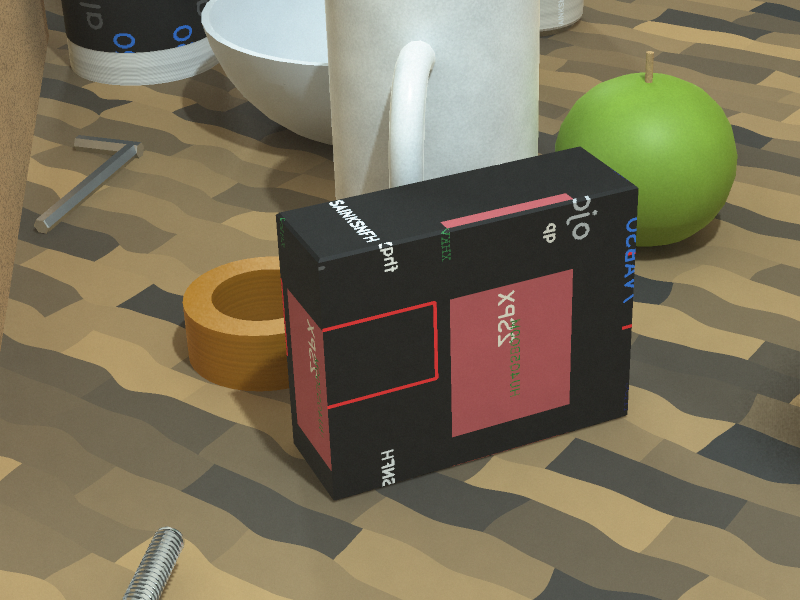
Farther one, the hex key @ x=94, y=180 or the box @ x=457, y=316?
the hex key
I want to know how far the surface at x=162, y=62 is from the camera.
67.2 cm
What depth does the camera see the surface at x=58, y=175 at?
59.5 cm
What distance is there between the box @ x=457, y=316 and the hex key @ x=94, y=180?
22.7 cm
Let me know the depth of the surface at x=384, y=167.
47.7 cm
